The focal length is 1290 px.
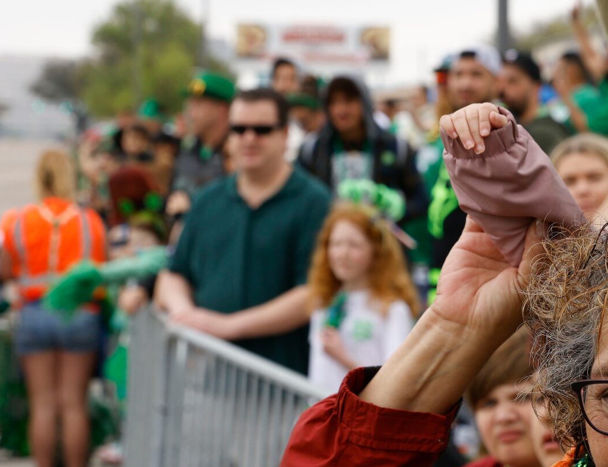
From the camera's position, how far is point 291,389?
12.5ft

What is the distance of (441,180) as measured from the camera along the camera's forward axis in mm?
4493

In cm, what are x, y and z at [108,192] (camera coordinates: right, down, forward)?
(-135, -29, 918)

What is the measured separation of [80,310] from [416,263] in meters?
2.33

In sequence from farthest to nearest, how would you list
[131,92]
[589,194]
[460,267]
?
[131,92], [589,194], [460,267]

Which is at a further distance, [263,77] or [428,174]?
[263,77]

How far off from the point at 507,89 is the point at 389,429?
3.77 metres

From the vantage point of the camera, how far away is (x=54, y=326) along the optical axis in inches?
303

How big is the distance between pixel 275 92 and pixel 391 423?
3517mm

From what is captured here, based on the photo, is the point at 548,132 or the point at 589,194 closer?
the point at 589,194

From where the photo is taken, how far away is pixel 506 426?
3.08m

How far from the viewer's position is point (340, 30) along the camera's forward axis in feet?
221

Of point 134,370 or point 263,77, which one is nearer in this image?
point 134,370

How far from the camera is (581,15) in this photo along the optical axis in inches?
252

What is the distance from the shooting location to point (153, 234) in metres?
8.16

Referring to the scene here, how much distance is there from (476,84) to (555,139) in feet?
1.53

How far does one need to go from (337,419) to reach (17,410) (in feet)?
21.5

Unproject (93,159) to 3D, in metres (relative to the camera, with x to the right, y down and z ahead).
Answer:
(-2.08, -0.74, 13.15)

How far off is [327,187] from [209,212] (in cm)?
100

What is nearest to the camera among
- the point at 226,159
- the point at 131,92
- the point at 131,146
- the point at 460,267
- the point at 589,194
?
the point at 460,267

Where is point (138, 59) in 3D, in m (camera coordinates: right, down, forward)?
(-7.89, -8.40, 63.43)

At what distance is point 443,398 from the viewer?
1.87m

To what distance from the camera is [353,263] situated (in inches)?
193
